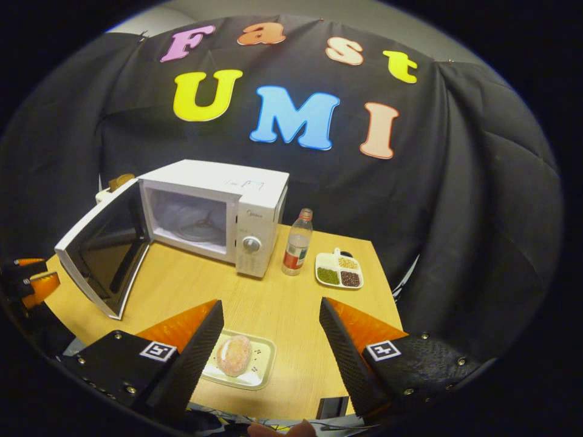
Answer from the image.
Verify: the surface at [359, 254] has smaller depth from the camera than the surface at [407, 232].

Yes

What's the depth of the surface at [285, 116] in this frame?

About 70.4 centimetres

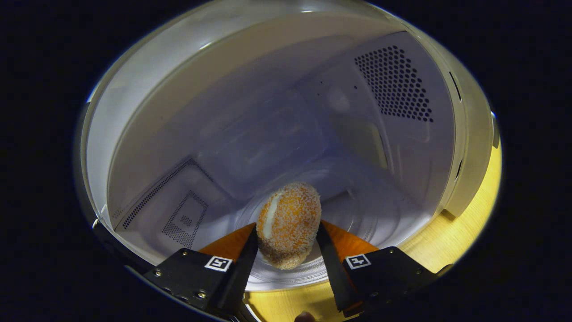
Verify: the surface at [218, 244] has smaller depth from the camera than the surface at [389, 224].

Yes

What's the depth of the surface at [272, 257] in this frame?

About 10.4 centimetres

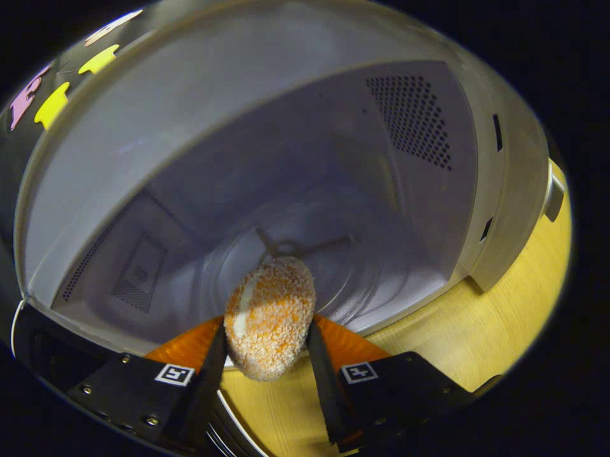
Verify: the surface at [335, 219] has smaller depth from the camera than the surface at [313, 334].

No

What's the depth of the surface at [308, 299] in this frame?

About 12.3 centimetres

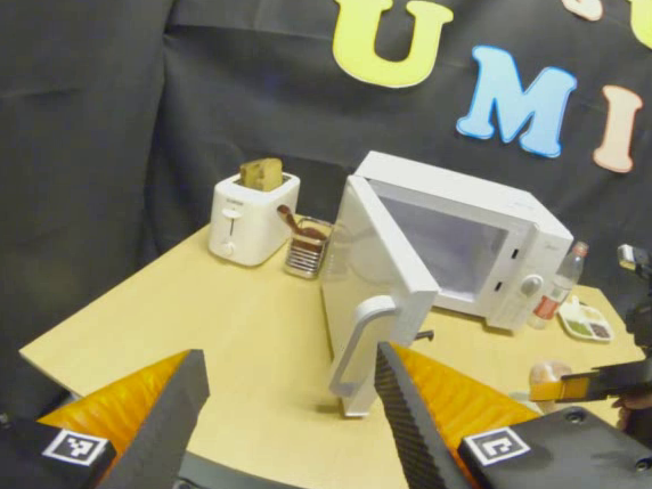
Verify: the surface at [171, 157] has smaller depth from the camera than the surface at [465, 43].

No

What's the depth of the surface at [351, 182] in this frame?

About 62.1 centimetres

